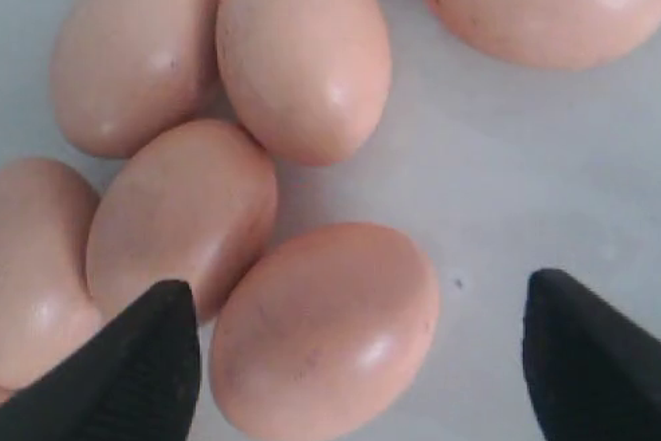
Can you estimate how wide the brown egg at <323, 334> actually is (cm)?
Maybe 5.4 cm.

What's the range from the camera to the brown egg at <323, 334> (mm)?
Looks like 136 mm.

